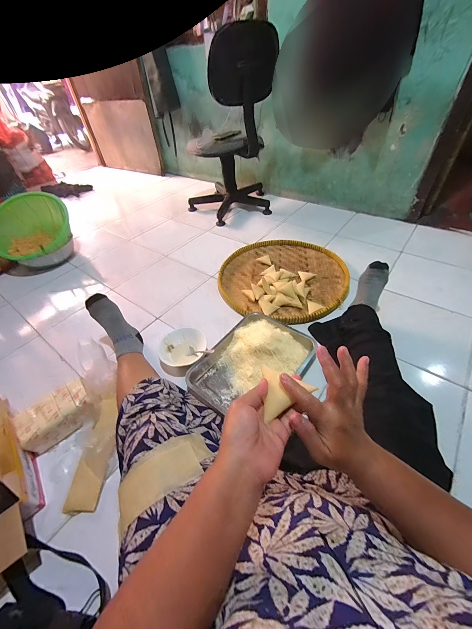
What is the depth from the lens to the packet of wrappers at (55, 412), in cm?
64.3
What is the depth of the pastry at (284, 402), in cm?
33.1
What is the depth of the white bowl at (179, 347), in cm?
78.4
